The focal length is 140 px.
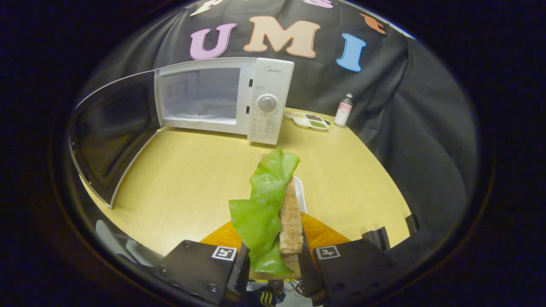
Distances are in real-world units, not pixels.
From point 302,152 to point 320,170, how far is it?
8.5cm

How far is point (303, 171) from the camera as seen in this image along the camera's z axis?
0.31 meters

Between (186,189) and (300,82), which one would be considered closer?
(186,189)

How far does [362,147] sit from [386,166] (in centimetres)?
46.7

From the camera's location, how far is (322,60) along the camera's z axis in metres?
0.49

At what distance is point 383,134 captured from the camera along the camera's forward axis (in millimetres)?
690

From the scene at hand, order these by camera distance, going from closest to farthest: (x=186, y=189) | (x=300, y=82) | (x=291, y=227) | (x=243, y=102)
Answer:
(x=291, y=227) < (x=186, y=189) < (x=243, y=102) < (x=300, y=82)

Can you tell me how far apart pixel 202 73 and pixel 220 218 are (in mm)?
381

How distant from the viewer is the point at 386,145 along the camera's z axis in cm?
68.0

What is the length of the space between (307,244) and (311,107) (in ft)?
2.46

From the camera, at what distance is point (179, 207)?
7.23 inches

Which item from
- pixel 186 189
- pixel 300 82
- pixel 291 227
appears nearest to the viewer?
pixel 291 227

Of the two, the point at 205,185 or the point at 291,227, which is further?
the point at 205,185

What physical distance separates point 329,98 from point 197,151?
705 millimetres

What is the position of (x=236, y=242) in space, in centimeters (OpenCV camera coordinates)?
(-2.7, 7.1, 7.7)

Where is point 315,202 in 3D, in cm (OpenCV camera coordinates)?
(8.3, 10.4, 24.3)

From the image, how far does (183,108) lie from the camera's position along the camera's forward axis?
0.34 m

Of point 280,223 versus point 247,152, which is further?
point 247,152

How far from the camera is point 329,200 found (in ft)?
0.82

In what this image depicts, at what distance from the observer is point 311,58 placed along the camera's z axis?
19.27 inches

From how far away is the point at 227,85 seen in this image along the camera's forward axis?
0.29 meters

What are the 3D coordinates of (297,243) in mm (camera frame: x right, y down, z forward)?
(18, 70, 76)

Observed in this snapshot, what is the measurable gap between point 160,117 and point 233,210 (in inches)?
17.86
